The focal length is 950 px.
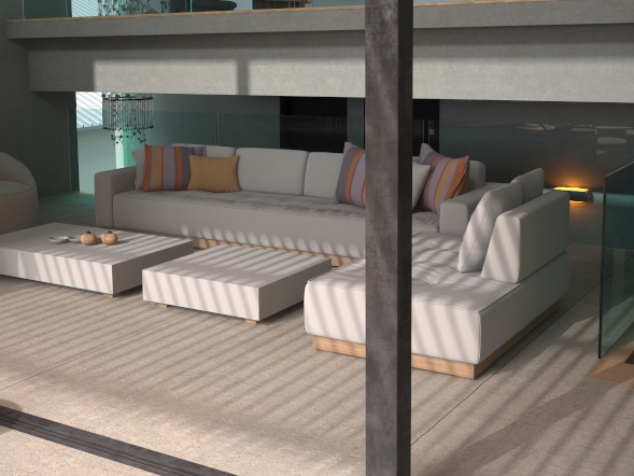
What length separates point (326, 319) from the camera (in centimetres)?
522

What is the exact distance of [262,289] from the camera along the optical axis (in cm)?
572

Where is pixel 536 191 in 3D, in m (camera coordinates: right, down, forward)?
(1.31, -0.29, 5.86)

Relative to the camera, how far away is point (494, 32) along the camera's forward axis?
7.48 m

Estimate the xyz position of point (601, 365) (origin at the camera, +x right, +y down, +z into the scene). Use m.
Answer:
(1.46, 0.65, 5.16)

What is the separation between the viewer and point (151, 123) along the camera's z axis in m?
9.99

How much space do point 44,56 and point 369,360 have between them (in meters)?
7.53

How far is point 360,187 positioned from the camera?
290 inches

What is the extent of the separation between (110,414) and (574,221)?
15.7 ft

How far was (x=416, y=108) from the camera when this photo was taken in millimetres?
9874

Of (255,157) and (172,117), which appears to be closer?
(255,157)

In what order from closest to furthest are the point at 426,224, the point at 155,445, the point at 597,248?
the point at 155,445 → the point at 426,224 → the point at 597,248

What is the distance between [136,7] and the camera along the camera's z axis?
9.07 m

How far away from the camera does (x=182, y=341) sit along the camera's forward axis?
548 centimetres

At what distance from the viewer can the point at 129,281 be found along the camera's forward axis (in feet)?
21.1

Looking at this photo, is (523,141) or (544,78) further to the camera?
(523,141)

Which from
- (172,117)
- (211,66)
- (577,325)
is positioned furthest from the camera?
(172,117)

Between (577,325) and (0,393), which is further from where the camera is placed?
(577,325)

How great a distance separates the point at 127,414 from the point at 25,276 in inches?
103

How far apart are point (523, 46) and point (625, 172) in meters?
2.26

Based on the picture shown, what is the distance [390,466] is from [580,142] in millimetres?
4970

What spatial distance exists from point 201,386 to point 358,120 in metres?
4.47

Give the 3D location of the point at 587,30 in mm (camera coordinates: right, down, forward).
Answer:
(1988, -1535, 7145)
